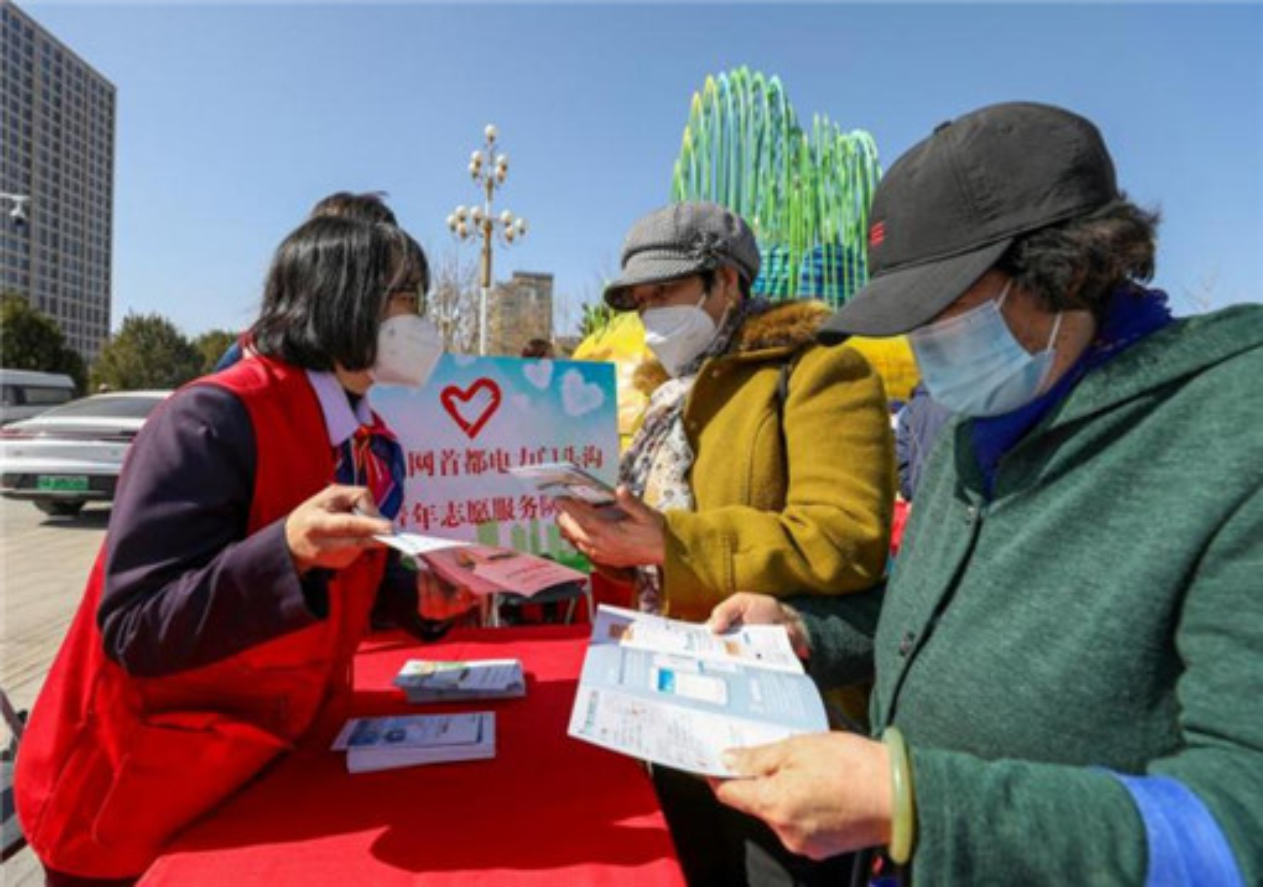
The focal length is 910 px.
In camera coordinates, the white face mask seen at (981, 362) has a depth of 87.4 cm.
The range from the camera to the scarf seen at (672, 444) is 143.0 cm.
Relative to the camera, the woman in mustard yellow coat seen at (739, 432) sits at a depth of 129.4 cm.
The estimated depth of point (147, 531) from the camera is 92.8 cm.
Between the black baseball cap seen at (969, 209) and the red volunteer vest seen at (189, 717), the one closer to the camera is the black baseball cap.
